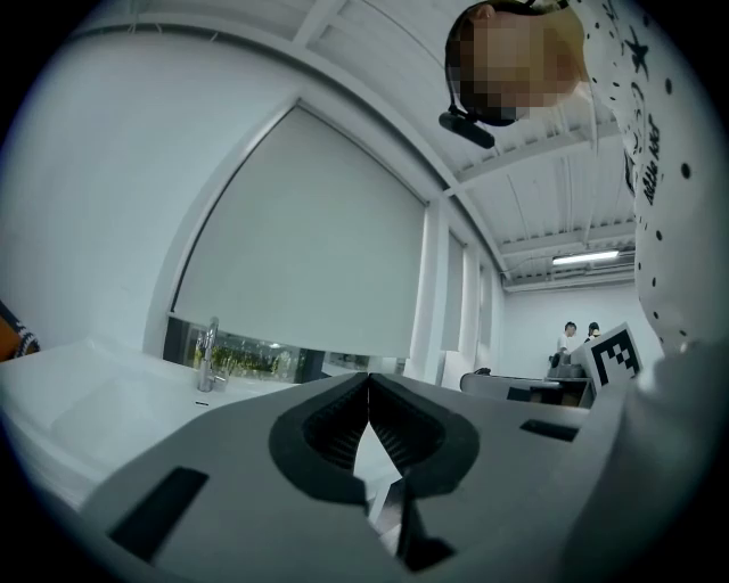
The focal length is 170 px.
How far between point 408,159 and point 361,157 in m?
0.431

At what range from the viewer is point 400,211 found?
143.0 cm

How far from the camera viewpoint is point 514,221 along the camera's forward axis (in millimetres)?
1965

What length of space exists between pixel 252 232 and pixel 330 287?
50.4 centimetres

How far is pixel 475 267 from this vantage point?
7.047ft

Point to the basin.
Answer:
(91,399)

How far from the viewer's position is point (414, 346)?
54.09 inches

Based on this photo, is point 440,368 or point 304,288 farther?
point 440,368

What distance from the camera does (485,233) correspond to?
2.142m

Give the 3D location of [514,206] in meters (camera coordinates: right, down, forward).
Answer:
(1.934, -1.083, 1.727)

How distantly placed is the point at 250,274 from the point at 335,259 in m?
0.475

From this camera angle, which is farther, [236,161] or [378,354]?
[378,354]

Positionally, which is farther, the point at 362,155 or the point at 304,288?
the point at 362,155

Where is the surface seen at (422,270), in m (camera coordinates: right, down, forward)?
(0.508, -0.171, 1.541)

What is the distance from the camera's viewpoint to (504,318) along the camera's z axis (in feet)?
10.531

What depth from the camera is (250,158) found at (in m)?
0.700

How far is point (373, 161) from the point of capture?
127.5cm

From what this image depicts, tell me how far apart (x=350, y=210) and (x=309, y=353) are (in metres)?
0.958
